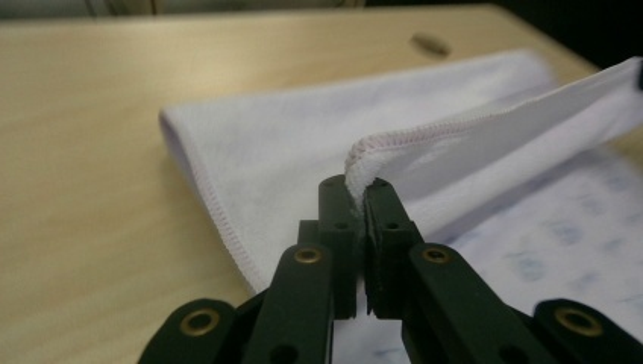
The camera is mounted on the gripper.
For the surface at (517, 158) versus the surface at (46, 188), closer to the camera is the surface at (46, 188).
The real-world distance between the surface at (94, 307) and the cloth at (455, 137) is approximately 17.2 cm.
When the surface at (551, 187) and the cloth at (455, 137) are compared by distance to the camera, the closer is the cloth at (455, 137).
Comparing how far the surface at (410, 254) and the surface at (58, 247) are from the camera, the farther is the surface at (58, 247).
The distance between the camera and the surface at (94, 307) comes out to 13.8 cm.
